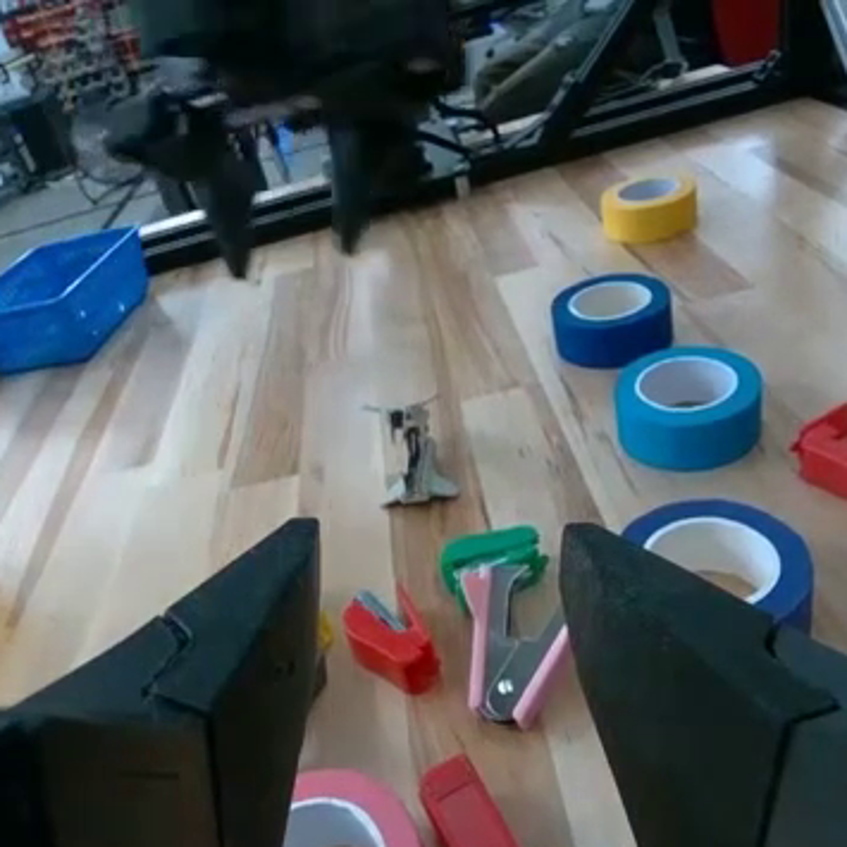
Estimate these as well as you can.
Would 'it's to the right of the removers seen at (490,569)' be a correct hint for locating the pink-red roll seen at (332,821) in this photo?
no
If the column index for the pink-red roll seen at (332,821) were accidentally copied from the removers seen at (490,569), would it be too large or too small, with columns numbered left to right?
too large
